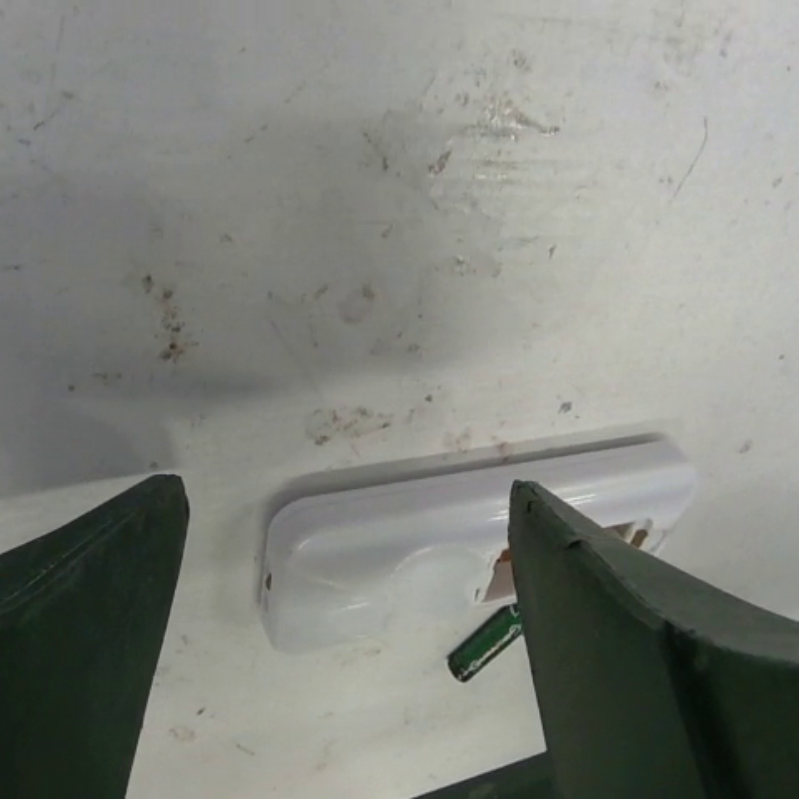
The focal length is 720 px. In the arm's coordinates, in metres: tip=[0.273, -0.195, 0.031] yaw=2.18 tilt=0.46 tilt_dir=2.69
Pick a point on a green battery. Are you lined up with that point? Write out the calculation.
Green battery: at (500, 631)
Spot straight below the gripper: (309, 423)
Error right in the picture ~ 0.062 m
Error up in the picture ~ -0.108 m
Picture right, in the arm's axes = (cos(yaw), sin(yaw)) = (cos(2.18), sin(2.18)) = (-0.572, 0.820)
Picture up, in the arm's axes = (-sin(yaw), cos(yaw)) = (-0.820, -0.572)
Move = error right * picture right + error up * picture up = 0.062 * (-0.572, 0.820) + (-0.108) * (-0.820, -0.572) = (0.053, 0.113) m
New position = tip + move = (0.273, -0.195) + (0.053, 0.113) = (0.326, -0.082) m
Distance to move = sqrt(0.053**2 + 0.113**2) = 0.125 m
Lined up (within 0.02 m)? 0.125 >= 0.02, so no
